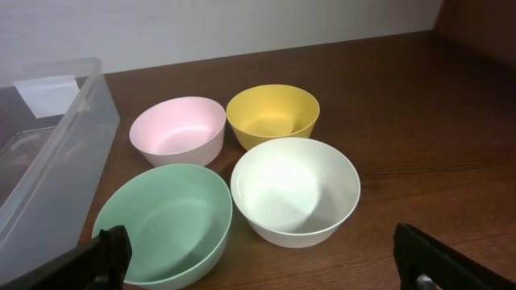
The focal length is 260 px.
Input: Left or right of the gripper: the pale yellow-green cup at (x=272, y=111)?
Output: right
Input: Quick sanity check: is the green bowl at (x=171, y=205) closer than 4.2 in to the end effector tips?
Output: no
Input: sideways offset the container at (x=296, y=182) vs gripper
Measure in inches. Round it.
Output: right by 2 in
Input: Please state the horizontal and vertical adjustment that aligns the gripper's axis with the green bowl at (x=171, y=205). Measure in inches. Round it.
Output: left by 4 in / down by 4 in
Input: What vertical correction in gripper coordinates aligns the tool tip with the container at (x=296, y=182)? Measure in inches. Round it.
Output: down by 4 in
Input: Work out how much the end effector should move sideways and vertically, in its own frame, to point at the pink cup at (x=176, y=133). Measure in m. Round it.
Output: left by 0.12 m / down by 0.07 m
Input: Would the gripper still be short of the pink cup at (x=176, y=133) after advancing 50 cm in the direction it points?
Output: no
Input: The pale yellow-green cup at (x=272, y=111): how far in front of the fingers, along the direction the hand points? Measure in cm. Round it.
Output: 31 cm
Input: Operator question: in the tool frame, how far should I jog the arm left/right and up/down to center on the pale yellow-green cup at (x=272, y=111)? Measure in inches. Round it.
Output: right by 1 in / down by 2 in
